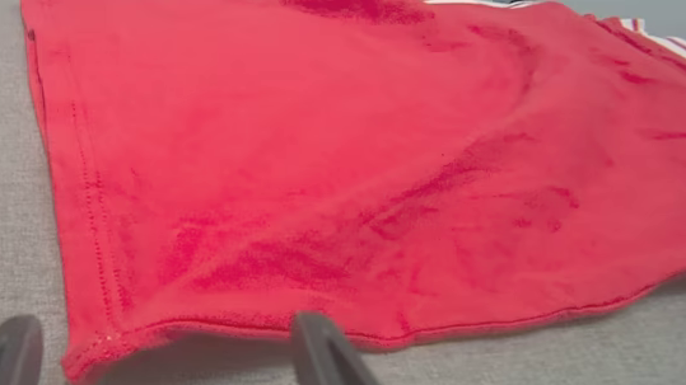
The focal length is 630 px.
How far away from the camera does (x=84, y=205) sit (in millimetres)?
213

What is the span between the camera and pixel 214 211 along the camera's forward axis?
9.06 inches

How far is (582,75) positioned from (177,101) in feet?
0.67

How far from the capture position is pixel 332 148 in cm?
28.2

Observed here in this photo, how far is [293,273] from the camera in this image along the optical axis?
0.668ft

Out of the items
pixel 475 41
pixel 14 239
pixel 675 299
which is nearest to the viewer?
pixel 14 239

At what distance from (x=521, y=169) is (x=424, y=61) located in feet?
0.39

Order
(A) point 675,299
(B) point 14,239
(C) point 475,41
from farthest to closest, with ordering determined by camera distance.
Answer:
(C) point 475,41, (A) point 675,299, (B) point 14,239

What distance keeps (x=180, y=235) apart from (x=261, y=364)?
0.06 metres

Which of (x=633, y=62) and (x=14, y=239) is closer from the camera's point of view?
(x=14, y=239)

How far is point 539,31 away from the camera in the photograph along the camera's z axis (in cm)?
43.9

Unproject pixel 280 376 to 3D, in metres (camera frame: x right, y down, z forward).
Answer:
(-0.019, 0.056, 0.189)

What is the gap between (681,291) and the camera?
276 millimetres

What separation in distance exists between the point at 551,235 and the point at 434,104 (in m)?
0.09

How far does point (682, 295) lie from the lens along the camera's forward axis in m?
0.28

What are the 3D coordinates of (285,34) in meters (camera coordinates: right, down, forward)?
(-0.035, -0.091, 0.374)

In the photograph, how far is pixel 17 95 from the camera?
0.27 m

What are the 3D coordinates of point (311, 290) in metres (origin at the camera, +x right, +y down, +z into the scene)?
(-0.011, 0.032, 0.206)

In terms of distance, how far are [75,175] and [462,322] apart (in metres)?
0.15

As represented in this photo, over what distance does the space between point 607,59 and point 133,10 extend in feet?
0.93

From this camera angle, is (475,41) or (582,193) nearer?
(582,193)

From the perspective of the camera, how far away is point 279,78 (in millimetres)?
325
